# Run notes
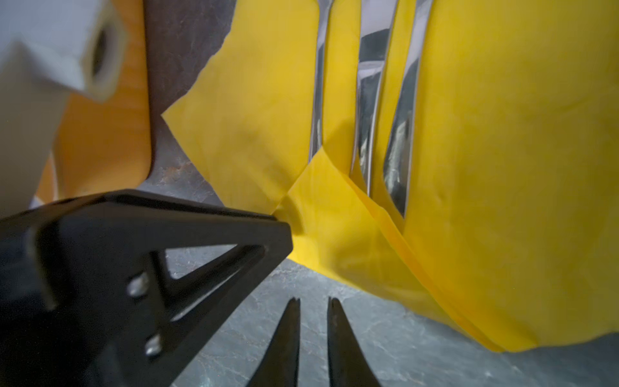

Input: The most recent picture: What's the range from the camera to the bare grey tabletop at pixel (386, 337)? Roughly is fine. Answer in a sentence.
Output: The depth at the bare grey tabletop at pixel (386, 337) is 4 inches.
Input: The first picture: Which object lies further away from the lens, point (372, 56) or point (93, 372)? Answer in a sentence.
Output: Comparing point (372, 56) with point (93, 372), the object at greater depth is point (372, 56).
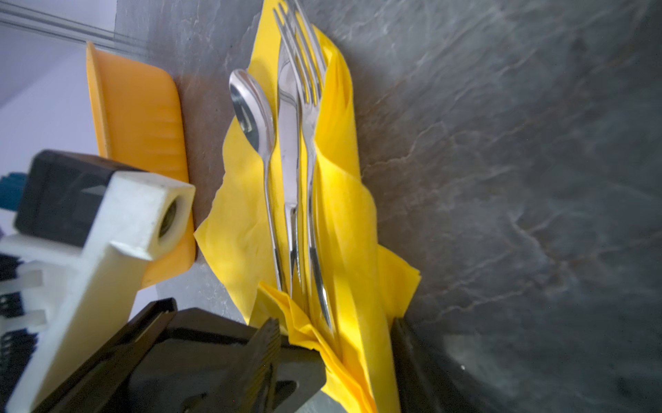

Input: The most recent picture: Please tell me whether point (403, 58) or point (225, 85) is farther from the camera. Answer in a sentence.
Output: Of point (403, 58) and point (225, 85), the one sitting further away is point (225, 85).
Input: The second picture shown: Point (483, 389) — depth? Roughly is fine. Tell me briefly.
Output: Point (483, 389) lies at roughly 3 inches from the camera.
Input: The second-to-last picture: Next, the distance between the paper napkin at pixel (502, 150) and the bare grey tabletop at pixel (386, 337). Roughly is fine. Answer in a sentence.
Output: A string stretched from the paper napkin at pixel (502, 150) to the bare grey tabletop at pixel (386, 337) would measure 4 inches.
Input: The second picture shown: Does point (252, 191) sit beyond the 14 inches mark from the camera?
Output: nope
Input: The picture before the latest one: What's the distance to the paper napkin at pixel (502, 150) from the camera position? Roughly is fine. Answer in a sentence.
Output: The distance from the camera to the paper napkin at pixel (502, 150) is 3 inches.
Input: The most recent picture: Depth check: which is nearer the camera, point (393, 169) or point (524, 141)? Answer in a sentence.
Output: Measured from the camera, the closer of point (393, 169) and point (524, 141) is point (524, 141).
